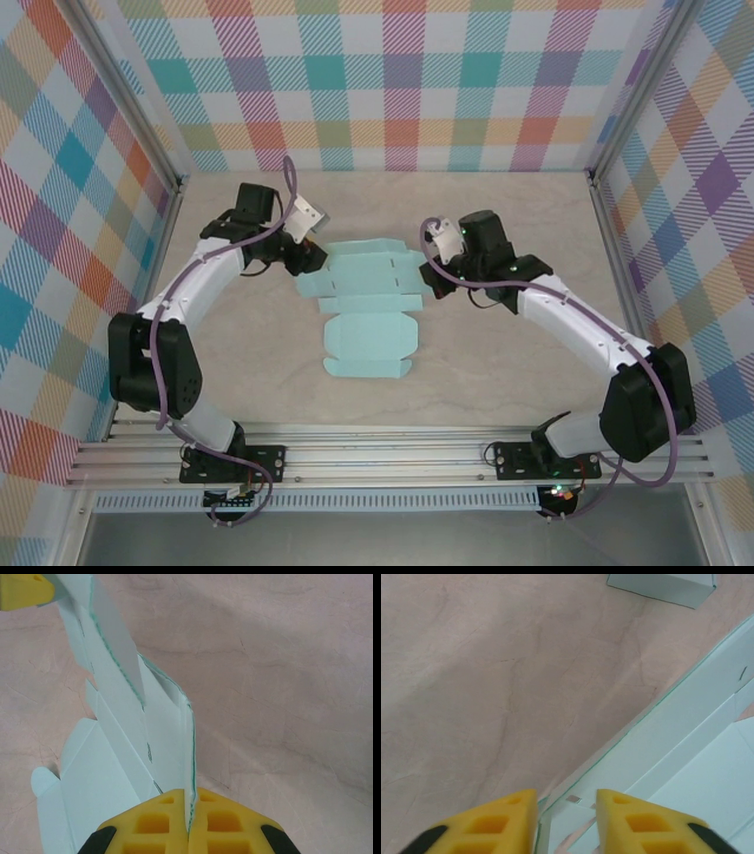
How far from the surface at <332, 774> is the surface at <303, 836> (cm)? -> 7.2
The surface at <293, 653> vs the paper box at <116, 749>, which is nearer the lens? -> paper box at <116, 749>
Any idea how far the paper box at <116, 749> is from the surface at <293, 653> (cm)? -> 26.1
From where this photo was taken, how far away is the surface at <360, 586> (cm)? -> 32.5
Camera-to-surface at <219, 735> range (cm)? -> 28.6
What is the depth value of the surface at <332, 774> (cm)? -> 24.5
For this image, determine the depth of the surface at <266, 798>. Report lengths in cm. -> 24.9
